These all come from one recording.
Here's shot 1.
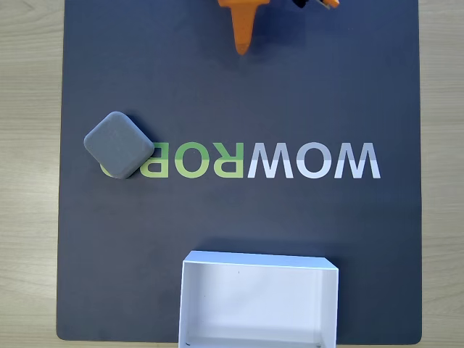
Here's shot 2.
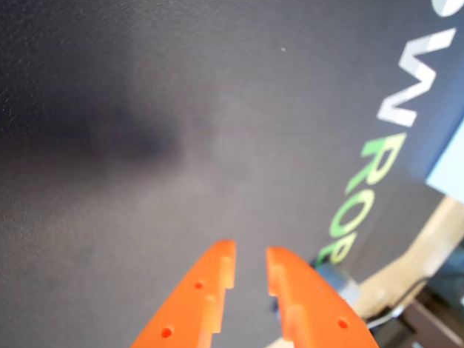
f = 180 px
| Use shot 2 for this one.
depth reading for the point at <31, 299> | 154 mm. |
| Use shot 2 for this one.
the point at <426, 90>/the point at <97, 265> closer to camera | The point at <97, 265>. |
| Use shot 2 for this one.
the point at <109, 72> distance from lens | 116 mm. |
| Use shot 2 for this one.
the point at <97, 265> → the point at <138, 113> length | 148 mm. |
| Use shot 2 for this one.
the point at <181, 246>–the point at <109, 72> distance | 174 mm. |
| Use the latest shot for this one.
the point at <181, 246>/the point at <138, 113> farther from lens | The point at <181, 246>. |
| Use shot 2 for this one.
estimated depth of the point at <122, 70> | 118 mm. |
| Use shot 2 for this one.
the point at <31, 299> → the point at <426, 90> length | 577 mm. |
